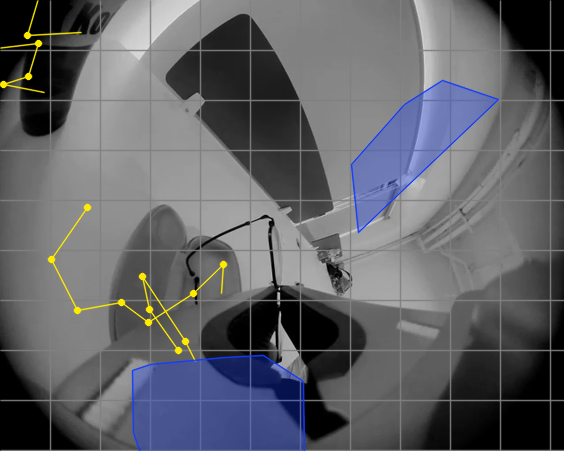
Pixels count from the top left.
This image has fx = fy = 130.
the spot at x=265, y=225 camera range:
44.5 cm
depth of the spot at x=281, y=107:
27.1 cm
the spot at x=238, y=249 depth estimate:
28.1 cm
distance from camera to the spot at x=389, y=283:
208.4 cm
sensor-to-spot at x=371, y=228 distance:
156.1 cm
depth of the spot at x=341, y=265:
215.9 cm
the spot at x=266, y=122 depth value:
30.3 cm
